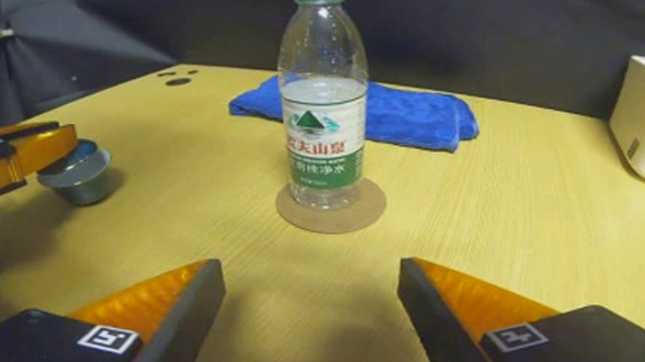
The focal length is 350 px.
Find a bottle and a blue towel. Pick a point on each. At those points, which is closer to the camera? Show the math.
Bottle: pixel (321, 46), depth ≈ 22.4 cm
Blue towel: pixel (404, 123), depth ≈ 39.8 cm
Depths: 22.4 < 39.8
Closer to the camera: bottle
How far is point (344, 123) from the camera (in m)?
0.25
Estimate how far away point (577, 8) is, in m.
0.35
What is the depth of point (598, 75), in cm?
39.2
